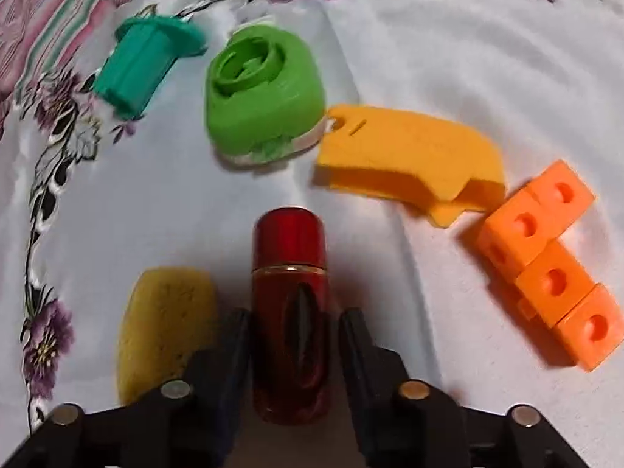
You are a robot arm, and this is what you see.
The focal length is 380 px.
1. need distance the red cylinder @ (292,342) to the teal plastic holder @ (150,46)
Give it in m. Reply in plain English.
Just about 0.187 metres.
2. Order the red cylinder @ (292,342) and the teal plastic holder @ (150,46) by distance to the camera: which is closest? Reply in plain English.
The red cylinder sits closer.
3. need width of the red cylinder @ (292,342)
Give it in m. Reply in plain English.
roughly 0.022 metres
